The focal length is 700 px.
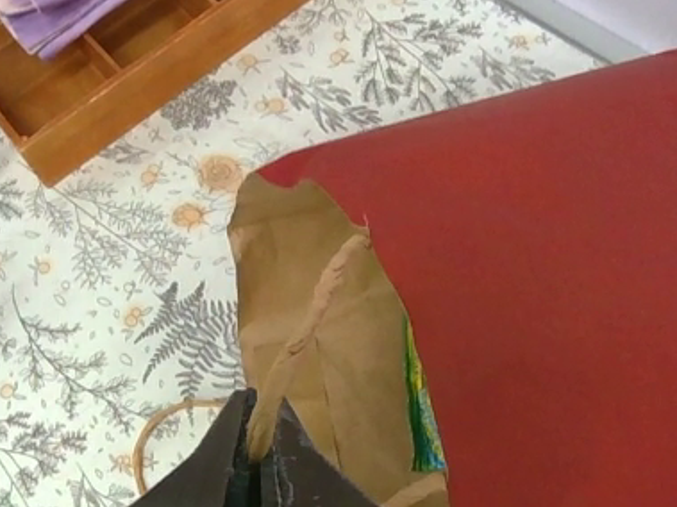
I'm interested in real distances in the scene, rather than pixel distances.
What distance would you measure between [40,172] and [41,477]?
0.690ft

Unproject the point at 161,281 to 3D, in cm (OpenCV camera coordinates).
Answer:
(-11.9, 1.9, 46.2)

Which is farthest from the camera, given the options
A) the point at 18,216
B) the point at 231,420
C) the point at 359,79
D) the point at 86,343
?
the point at 359,79

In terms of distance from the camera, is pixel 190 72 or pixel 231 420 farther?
pixel 190 72

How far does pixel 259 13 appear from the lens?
529mm

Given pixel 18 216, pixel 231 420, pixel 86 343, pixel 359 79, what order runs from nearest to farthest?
1. pixel 231 420
2. pixel 86 343
3. pixel 18 216
4. pixel 359 79

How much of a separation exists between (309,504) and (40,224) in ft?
1.49

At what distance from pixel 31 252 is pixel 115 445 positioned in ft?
0.51

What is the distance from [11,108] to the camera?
20.38 inches

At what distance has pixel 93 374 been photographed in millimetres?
435

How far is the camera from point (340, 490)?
3.47 inches

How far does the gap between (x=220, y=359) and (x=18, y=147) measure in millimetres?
197

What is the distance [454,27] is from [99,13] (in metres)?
0.26

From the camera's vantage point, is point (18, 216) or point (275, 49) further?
point (275, 49)

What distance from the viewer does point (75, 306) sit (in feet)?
1.50

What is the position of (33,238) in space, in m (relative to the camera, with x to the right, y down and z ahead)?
(-0.216, -0.011, 0.479)

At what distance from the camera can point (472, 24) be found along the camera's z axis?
54.7 centimetres

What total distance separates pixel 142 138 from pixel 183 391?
0.645 ft

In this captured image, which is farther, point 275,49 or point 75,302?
point 275,49

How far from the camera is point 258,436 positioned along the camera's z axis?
0.11 metres

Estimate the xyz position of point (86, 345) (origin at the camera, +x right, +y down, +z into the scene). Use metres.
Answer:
(-0.166, 0.060, 0.443)

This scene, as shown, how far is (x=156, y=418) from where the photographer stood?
422mm

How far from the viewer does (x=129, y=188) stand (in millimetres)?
494
